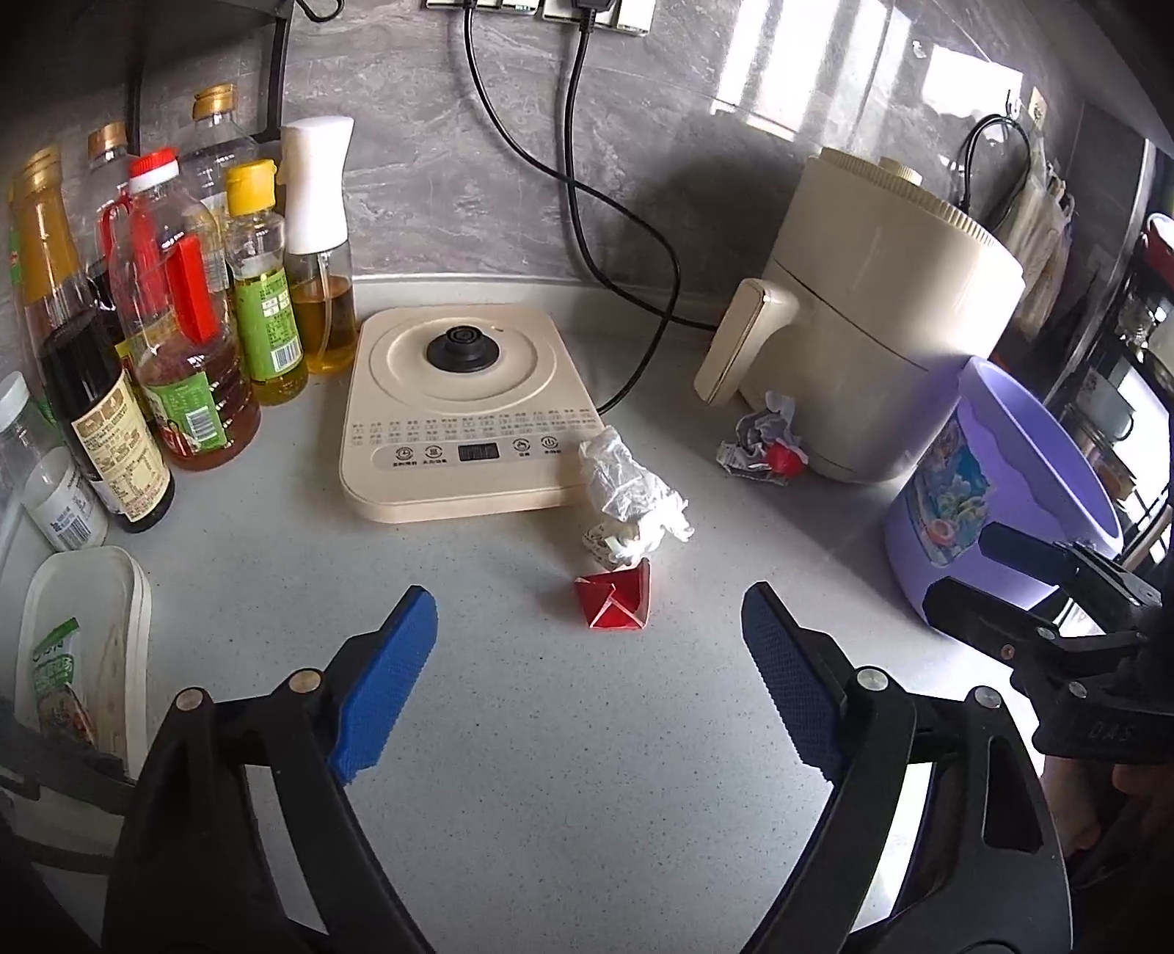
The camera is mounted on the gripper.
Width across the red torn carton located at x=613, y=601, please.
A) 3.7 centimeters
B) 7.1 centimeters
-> A
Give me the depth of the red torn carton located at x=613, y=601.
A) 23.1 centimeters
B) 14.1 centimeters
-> A
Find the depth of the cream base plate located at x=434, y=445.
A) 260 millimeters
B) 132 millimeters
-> A
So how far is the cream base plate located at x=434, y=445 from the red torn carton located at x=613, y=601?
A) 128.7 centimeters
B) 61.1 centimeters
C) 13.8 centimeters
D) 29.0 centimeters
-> C
